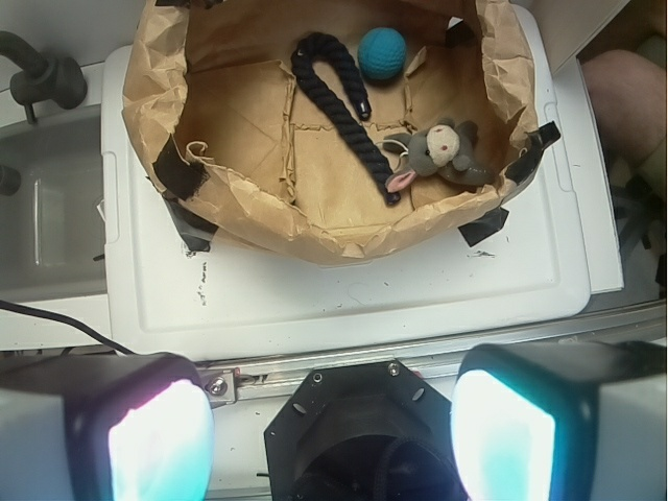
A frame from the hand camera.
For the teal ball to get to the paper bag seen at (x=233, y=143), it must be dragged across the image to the left.
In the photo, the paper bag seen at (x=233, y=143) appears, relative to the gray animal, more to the left.
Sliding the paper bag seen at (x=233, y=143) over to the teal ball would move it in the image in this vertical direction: up.
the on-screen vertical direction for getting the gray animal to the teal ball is up
